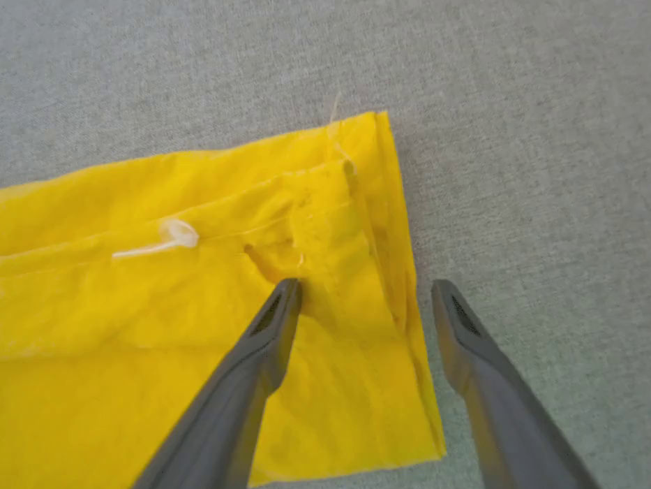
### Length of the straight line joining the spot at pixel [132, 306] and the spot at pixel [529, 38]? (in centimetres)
16.7

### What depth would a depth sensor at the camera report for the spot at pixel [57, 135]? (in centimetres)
15.3

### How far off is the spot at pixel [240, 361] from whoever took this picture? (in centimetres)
7.6

